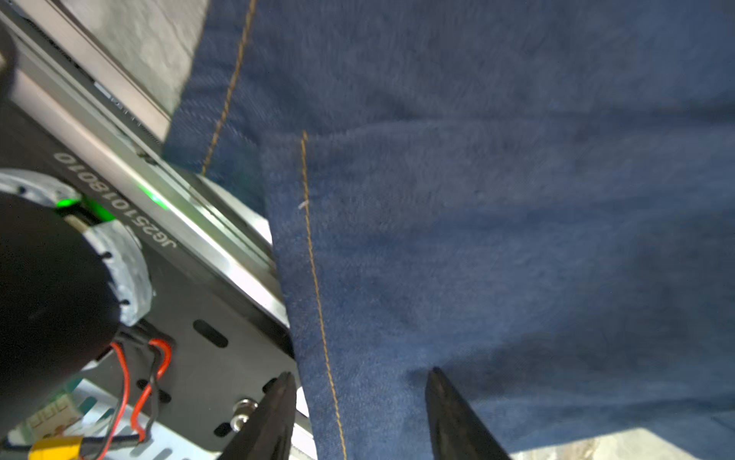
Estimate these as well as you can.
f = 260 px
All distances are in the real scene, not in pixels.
distance from the spot at (339, 22) to the spot at (630, 333) is roughly sixteen centimetres
From the viewpoint of this photo, the spot at (630, 333) is eleven centimetres away.
The camera sees the spot at (440, 43) at a depth of eight centimetres.
The photo places the spot at (447, 20) at a depth of eight centimetres.
The distance from the camera to the spot at (324, 231) is nine centimetres.
